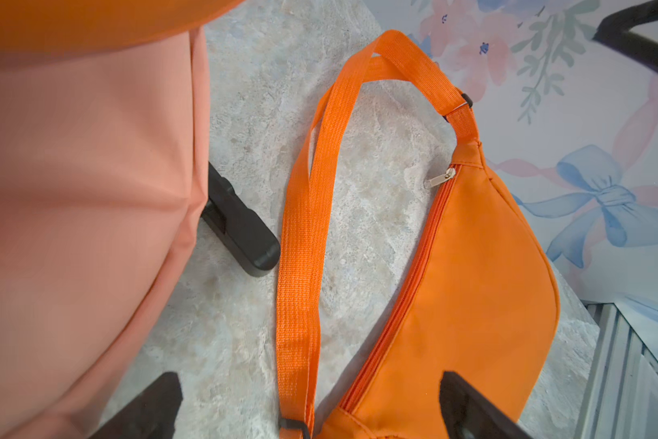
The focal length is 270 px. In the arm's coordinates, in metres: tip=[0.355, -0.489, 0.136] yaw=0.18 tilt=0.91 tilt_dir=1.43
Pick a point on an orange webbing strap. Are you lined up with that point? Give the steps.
Orange webbing strap: pixel (404, 64)
Going straight down, the gripper lands at: (251, 363)
Error right in the picture ≈ 0.133 m
Error up in the picture ≈ 0.276 m
Picture right, in the arm's axes = (cos(yaw), sin(yaw)) = (cos(0.18), sin(0.18)) = (0.984, 0.179)
Picture up, in the arm's axes = (-sin(yaw), cos(yaw)) = (-0.179, 0.984)
Move = error right × picture right + error up × picture up = 0.133 × (0.984, 0.179) + 0.276 × (-0.179, 0.984) = (0.081, 0.295) m
New position = tip + move = (0.355, -0.489) + (0.081, 0.295) = (0.436, -0.194) m
Length of the move = √(0.081² + 0.295²) = 0.306 m
Lined up (within 0.02 m)? 0.306 ≥ 0.02, so no
